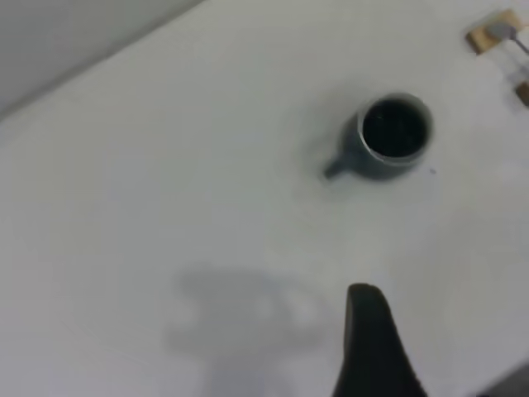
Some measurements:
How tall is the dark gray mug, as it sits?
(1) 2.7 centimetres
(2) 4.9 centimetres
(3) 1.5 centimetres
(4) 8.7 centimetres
4

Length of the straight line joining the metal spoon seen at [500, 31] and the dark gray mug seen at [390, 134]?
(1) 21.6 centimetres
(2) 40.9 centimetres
1

